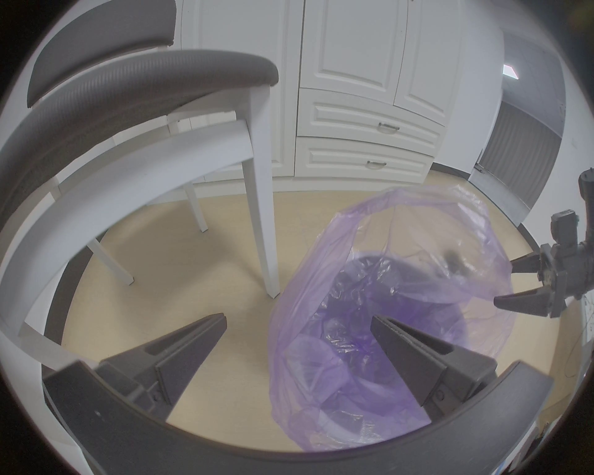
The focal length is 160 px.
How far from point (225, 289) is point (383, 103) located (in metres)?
0.877

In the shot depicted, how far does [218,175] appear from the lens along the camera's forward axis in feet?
2.075

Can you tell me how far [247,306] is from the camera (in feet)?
1.236

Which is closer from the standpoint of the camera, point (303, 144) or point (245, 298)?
point (245, 298)

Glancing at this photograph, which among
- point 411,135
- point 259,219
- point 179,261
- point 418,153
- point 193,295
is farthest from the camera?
point 418,153

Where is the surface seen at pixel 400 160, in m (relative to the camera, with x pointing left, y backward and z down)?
(-0.531, -0.680, -0.398)

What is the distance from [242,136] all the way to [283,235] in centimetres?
44.2

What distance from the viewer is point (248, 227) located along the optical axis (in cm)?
58.2

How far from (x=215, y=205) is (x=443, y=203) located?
1346mm

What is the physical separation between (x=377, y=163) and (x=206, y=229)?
817mm

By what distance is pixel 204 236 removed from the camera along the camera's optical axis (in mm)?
537

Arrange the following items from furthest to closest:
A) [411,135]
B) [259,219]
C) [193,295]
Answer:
[411,135] → [193,295] → [259,219]

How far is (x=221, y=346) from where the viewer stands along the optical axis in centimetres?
30.3

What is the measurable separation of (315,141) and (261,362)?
0.745m

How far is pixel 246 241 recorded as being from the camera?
53.0 centimetres

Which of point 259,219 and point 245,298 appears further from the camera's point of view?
point 245,298

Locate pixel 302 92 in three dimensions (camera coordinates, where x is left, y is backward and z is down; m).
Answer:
(-0.020, -0.438, -0.512)

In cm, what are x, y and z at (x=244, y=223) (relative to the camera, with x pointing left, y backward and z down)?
(19.8, -59.1, -5.5)

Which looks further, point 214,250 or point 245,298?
point 214,250

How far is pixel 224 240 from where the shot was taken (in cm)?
52.8

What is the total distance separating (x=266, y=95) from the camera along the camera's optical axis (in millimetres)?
115

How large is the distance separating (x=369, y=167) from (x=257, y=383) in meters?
0.900

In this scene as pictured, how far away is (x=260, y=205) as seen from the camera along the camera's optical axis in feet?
0.627
